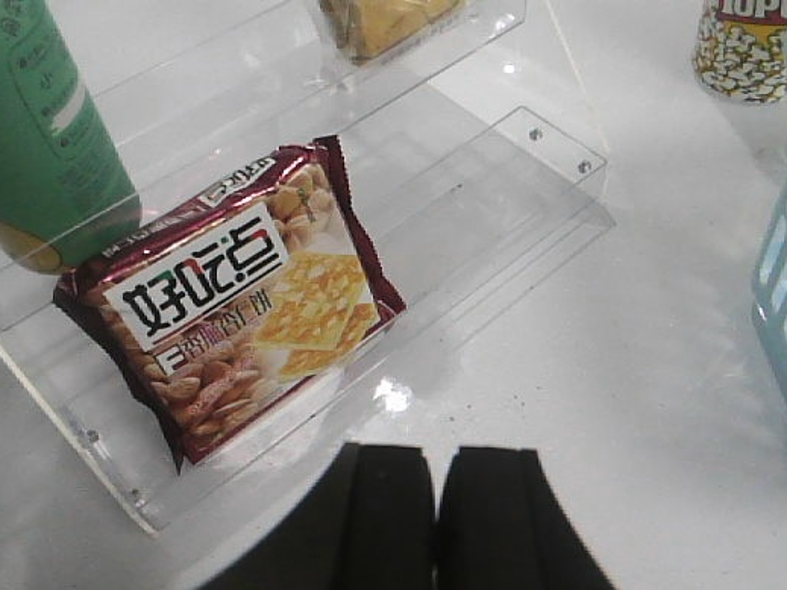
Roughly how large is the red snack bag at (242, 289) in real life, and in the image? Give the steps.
Real size ~ 13.6 cm
Edges: (123, 373), (353, 212)
Apparent size = sqrt((353 - 123)**2 + (373 - 212)**2) = 281 px
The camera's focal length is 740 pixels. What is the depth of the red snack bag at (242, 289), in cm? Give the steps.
Depth = focal length * real size / apparent size = 740 * 13.6 / 281 = 35.8 cm
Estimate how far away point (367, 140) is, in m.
0.55
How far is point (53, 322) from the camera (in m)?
0.46
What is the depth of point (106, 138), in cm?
33.2
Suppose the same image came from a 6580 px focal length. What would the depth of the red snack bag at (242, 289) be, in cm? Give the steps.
Depth = focal length * real size / apparent size = 6580 * 13.6 / 281 = 318.5 cm
